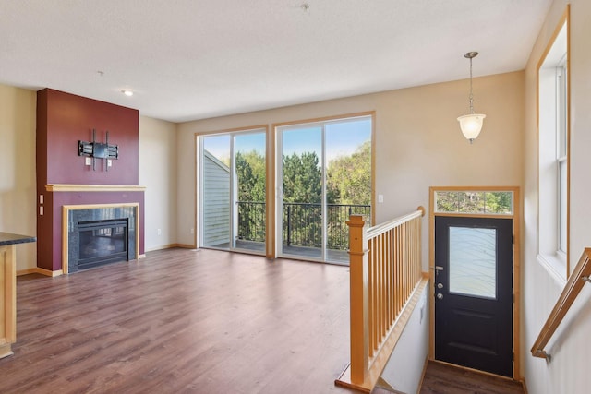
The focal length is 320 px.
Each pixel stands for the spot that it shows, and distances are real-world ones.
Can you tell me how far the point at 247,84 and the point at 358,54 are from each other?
1681 mm

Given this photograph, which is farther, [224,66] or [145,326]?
[224,66]

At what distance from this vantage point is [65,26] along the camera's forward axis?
2.89 metres

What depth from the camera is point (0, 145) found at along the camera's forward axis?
448 cm

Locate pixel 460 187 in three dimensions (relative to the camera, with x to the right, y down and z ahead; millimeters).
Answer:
(2190, -123, 4242)

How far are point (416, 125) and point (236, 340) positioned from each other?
3.69m

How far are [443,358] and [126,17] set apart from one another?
205 inches

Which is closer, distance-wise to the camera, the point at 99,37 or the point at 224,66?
the point at 99,37

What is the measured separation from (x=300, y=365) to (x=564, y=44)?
3136 millimetres

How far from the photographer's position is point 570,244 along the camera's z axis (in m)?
2.10

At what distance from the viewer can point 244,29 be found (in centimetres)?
296

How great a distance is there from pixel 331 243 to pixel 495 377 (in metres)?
2.82

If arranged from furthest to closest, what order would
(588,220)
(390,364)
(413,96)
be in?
1. (413,96)
2. (390,364)
3. (588,220)

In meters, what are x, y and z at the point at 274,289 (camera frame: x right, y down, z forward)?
(-0.26, 1.15, 3.98)

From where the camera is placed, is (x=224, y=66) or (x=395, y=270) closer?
(x=395, y=270)

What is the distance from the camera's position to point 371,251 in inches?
90.4

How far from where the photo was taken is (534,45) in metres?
3.24

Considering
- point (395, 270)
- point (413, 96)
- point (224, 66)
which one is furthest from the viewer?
point (413, 96)

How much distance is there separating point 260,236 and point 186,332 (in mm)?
3467

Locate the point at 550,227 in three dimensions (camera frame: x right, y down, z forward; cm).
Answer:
(232, 28, 290)

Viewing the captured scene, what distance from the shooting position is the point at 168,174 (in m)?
6.87

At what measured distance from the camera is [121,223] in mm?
5523

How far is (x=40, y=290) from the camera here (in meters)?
3.92
